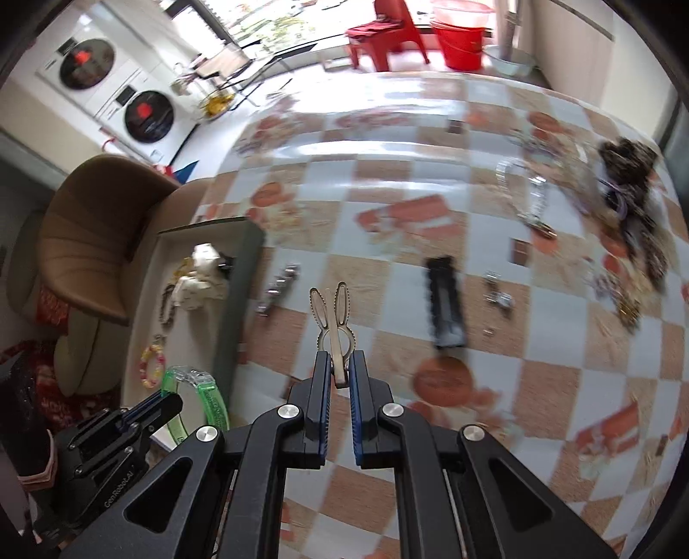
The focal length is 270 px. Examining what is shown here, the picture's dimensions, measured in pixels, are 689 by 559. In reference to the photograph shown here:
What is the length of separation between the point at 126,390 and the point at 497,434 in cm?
47.5

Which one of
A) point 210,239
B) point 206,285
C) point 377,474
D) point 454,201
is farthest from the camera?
point 210,239

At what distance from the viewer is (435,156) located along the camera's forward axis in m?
0.256

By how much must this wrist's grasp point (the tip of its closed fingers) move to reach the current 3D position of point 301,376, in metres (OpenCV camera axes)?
(-0.035, 0.042, 0.110)

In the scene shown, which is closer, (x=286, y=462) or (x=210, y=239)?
(x=286, y=462)

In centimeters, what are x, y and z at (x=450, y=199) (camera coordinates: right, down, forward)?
(11.3, -9.5, 23.7)

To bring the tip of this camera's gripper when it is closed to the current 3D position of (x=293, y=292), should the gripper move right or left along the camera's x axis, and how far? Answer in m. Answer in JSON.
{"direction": "left", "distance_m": 0.046}

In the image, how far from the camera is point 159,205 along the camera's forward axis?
68.8cm

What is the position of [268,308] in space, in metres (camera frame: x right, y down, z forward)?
(-0.072, 0.015, 0.272)

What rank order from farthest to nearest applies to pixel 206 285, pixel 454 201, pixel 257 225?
pixel 257 225 > pixel 206 285 > pixel 454 201

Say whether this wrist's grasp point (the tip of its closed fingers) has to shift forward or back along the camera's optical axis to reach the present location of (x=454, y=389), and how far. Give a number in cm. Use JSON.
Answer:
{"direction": "forward", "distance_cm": 6.1}

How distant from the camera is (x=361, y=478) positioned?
191 millimetres

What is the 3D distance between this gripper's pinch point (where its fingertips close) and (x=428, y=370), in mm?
107

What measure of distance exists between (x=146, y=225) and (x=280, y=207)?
2.239 ft

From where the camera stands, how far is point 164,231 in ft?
1.123

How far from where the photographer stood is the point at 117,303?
24.73 inches

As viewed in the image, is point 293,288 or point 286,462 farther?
point 293,288

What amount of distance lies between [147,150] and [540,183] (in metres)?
2.393

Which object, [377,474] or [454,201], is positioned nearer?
[377,474]

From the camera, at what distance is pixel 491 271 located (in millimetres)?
205

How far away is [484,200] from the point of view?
224 millimetres

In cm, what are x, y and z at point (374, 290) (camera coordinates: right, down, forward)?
(3.3, -0.3, 23.9)

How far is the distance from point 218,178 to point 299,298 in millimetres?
284

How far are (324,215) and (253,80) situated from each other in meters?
1.880

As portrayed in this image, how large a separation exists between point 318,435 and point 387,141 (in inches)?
12.65

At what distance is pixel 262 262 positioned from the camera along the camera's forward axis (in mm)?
295

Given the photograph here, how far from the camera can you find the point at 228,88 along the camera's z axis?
1.670 metres
